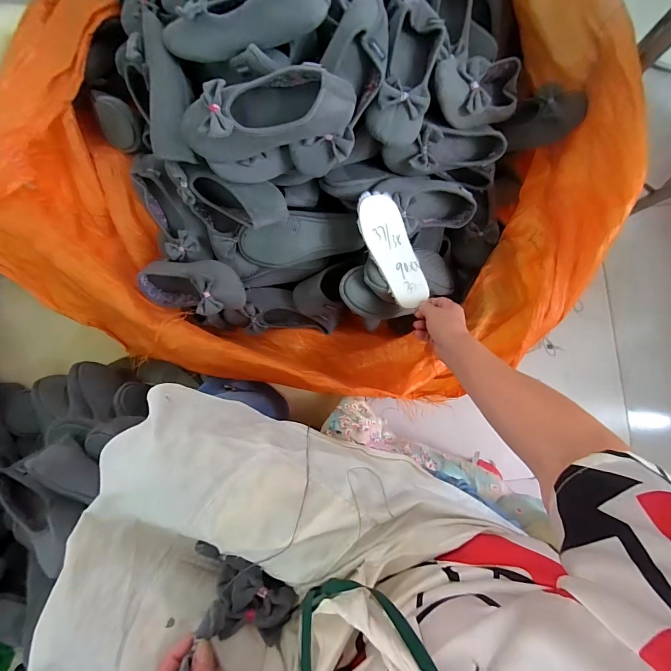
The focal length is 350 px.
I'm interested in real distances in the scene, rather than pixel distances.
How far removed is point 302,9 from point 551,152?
553 mm

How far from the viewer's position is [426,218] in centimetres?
69.0

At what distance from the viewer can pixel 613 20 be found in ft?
1.86

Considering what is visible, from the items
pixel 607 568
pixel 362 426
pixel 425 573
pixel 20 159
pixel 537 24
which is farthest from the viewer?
pixel 20 159

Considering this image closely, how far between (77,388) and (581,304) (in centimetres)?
109.4

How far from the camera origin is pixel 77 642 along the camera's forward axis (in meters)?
0.37

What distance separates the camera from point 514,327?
746 millimetres

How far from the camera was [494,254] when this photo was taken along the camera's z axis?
0.67m

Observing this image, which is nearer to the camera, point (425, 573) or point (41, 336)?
point (425, 573)

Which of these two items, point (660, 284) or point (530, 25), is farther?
point (660, 284)

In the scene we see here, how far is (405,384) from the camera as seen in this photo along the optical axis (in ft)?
2.01

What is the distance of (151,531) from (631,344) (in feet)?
4.21

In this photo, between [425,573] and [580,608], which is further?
[425,573]

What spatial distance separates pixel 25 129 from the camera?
2.392ft

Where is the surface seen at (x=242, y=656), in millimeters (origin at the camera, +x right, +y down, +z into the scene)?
(-102, 350, 386)

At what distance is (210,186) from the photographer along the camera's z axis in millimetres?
617

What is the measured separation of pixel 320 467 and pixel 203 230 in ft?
1.67

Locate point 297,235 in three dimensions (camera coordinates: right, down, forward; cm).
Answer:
(-6.8, -18.0, 63.5)

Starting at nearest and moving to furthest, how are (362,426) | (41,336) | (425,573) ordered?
(425,573) → (362,426) → (41,336)

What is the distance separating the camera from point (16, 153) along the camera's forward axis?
720 mm

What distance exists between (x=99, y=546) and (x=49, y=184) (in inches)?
29.77

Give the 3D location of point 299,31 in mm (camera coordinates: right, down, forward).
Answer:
(-52, -432, 503)

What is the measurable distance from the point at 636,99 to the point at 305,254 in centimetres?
56.5
